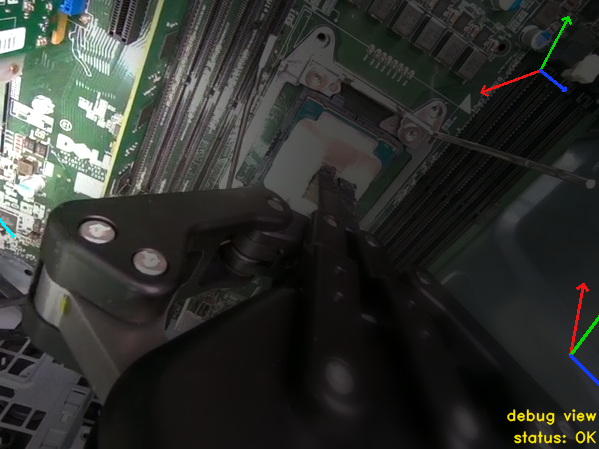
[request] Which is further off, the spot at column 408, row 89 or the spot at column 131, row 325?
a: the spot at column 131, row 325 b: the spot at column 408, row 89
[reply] b
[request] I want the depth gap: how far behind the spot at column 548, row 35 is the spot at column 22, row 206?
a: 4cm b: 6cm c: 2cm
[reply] b
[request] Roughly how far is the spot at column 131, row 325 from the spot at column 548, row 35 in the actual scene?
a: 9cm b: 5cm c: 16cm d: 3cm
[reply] c
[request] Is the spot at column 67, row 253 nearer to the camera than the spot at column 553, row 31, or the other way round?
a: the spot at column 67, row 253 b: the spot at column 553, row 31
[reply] a
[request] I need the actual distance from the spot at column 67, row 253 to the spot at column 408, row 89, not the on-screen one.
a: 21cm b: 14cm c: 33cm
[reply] b
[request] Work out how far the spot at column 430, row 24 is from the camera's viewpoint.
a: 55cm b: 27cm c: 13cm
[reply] c
